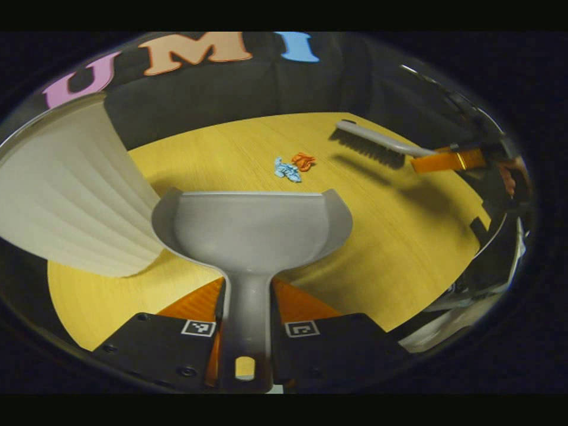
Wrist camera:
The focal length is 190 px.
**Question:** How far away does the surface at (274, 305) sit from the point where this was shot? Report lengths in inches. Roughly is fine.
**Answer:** ~4 in

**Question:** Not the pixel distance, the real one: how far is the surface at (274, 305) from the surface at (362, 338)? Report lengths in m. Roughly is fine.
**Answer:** ~0.06 m

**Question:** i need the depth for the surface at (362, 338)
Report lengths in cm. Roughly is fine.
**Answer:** ~6 cm

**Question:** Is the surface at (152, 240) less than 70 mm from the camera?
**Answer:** Nope

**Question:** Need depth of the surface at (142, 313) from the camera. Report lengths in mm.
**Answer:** ~59 mm

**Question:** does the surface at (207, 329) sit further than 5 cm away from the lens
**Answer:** Yep

